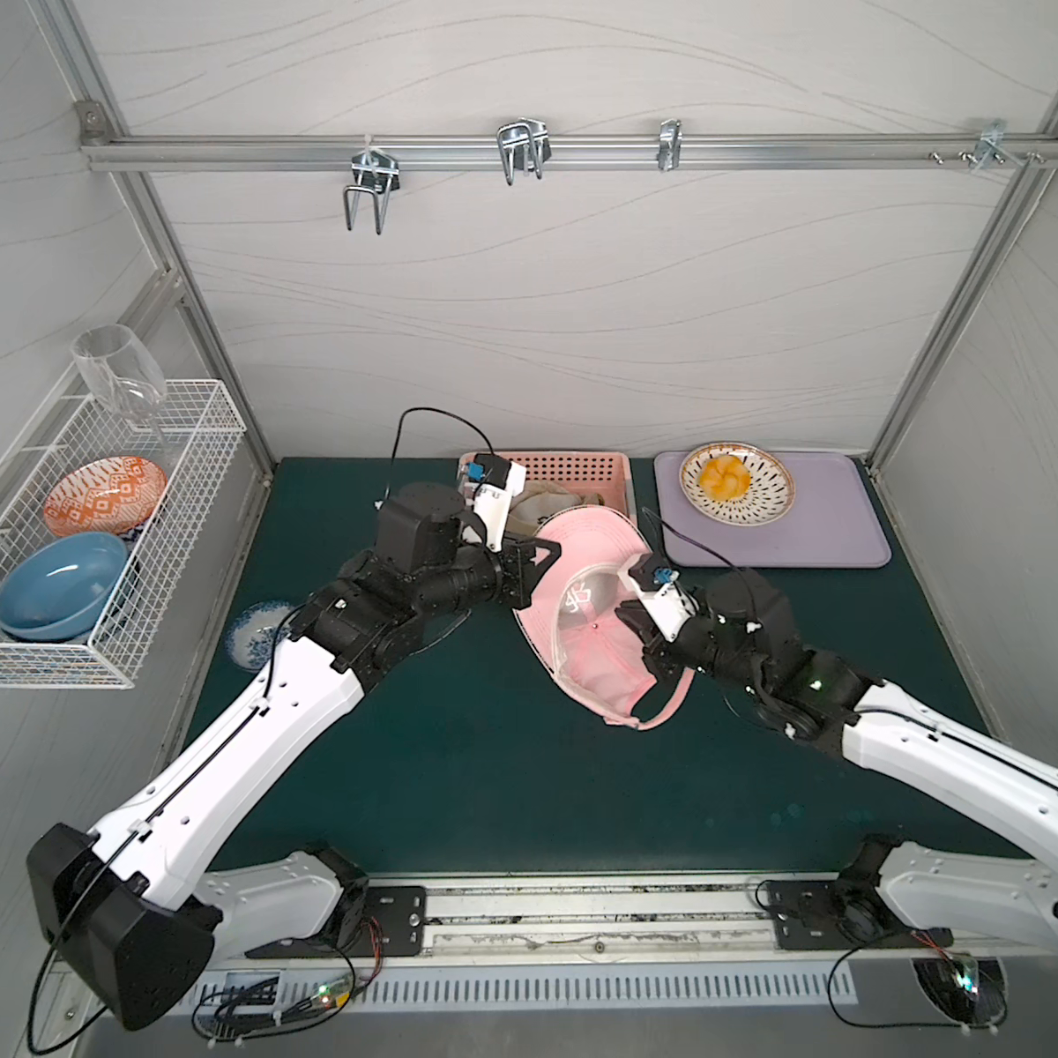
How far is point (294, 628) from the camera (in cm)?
49.7
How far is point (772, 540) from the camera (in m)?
1.10
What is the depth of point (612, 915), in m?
0.77
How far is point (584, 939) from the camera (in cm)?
74.1
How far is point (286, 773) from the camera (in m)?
0.47
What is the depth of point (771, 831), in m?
0.82
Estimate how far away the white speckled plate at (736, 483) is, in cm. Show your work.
True size ~ 20.1 cm
Opposite edges: (680, 483), (793, 483)
Apparent size = 793 - 680 = 113 px
Focal length ~ 640 px
Depth = focal length * true size / apparent size = 640 * 20.1 / 113 = 113.8 cm
